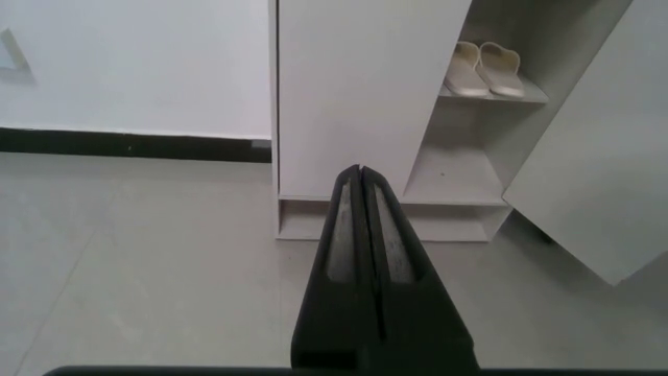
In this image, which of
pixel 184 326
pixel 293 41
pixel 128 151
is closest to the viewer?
pixel 293 41

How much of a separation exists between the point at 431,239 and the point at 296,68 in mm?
513

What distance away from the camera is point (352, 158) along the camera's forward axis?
0.591 metres

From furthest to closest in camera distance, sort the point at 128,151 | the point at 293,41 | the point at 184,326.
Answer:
1. the point at 128,151
2. the point at 184,326
3. the point at 293,41

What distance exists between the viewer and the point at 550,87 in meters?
0.620

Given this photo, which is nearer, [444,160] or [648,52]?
[648,52]

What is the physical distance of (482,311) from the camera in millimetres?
699

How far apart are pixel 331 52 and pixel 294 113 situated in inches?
4.14

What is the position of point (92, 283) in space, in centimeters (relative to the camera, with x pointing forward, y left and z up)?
(64.5, 45.6, -17.8)

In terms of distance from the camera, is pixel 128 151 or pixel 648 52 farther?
pixel 128 151

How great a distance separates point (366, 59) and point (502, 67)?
345mm

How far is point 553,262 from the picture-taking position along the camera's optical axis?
2.646ft

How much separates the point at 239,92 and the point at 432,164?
1.556 ft

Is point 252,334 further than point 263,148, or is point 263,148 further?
point 263,148

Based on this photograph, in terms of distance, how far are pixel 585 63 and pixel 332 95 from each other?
0.411m

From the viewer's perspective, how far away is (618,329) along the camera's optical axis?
70.4cm

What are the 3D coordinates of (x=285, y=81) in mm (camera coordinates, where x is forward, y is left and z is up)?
(476, 65, 150)

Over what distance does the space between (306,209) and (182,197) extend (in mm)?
298

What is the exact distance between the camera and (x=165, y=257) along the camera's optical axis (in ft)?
2.306

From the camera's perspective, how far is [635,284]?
785 millimetres

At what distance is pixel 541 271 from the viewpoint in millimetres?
785

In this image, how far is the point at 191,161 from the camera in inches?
35.42

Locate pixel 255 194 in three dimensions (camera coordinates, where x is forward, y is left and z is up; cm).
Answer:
(84.5, 19.1, -1.1)
